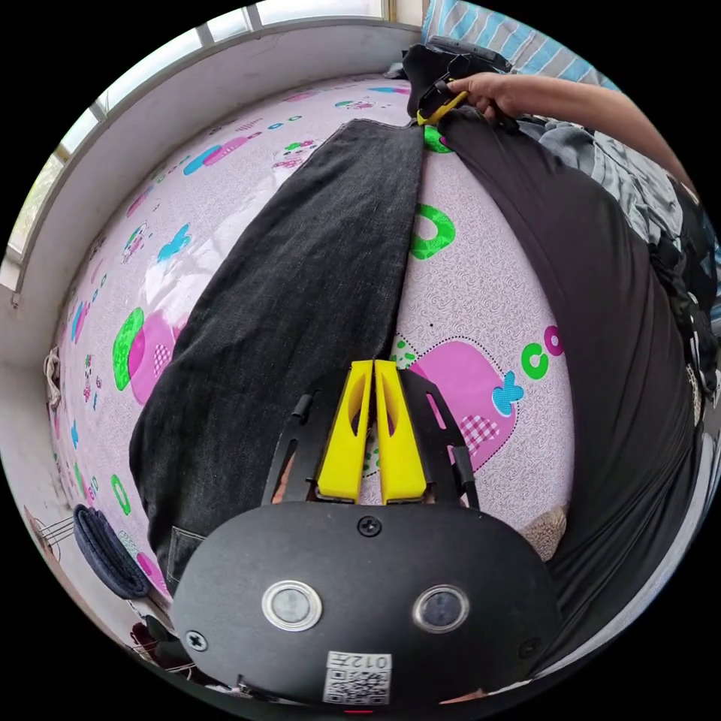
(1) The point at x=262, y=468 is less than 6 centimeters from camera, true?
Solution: no
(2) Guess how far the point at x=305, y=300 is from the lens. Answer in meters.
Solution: about 0.155 meters
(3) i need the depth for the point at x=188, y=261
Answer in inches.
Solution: about 7.1 inches
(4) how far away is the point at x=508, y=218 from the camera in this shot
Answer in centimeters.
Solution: about 16.9 centimeters
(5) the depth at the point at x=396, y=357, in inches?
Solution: about 6.2 inches
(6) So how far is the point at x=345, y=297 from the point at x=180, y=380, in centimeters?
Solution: about 15.8 centimeters
